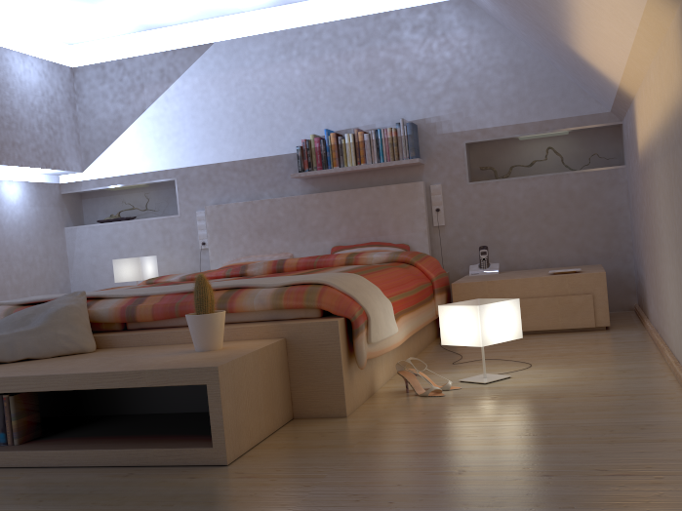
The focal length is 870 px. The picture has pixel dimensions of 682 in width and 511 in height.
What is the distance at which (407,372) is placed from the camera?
3.57 metres

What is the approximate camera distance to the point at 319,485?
2314 mm

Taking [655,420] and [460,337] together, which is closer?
[655,420]

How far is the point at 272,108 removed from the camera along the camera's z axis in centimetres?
637

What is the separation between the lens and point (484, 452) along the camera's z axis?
8.26 ft

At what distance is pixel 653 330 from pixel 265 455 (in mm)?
2524

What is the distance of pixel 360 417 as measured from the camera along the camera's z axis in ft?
10.3

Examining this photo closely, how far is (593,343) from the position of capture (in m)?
4.47

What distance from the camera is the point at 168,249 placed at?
261 inches

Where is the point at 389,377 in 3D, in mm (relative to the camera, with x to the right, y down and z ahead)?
(218, 552, 3906)

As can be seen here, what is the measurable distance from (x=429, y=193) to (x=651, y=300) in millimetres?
1916

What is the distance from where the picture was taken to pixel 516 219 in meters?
5.95

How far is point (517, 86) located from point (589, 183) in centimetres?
81

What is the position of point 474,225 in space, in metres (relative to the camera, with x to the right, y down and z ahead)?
(0.92, -0.20, 6.03)

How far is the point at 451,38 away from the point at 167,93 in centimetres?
217

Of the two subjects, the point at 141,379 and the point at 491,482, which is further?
the point at 141,379

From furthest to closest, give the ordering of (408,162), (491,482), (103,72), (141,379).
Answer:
1. (103,72)
2. (408,162)
3. (141,379)
4. (491,482)

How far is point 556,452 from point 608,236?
3.62 metres

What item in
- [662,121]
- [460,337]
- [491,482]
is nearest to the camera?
[491,482]

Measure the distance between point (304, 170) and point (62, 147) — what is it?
194 centimetres

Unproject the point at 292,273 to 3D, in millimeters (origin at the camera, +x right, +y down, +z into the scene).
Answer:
(-255, 94, 4504)

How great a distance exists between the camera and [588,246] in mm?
5841

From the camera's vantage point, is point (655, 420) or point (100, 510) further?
point (655, 420)
